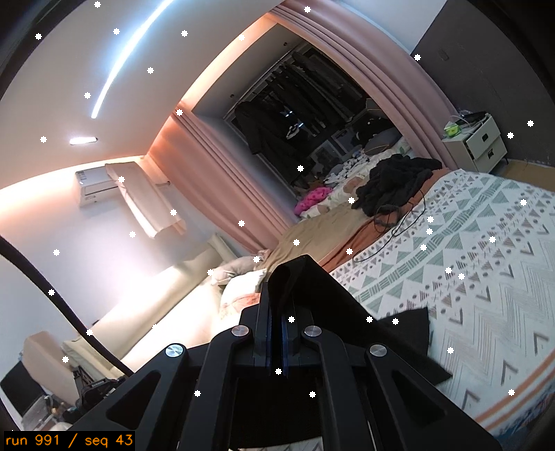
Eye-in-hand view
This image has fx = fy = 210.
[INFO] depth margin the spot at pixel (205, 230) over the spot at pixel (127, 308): 116 cm
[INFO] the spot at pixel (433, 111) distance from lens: 121 cm
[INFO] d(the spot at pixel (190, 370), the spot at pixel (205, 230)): 238 cm
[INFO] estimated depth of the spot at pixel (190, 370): 6 cm
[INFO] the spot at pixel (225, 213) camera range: 219 cm
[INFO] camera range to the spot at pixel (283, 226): 204 cm
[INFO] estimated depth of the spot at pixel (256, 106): 219 cm
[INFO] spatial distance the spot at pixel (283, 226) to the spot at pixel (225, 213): 62 cm
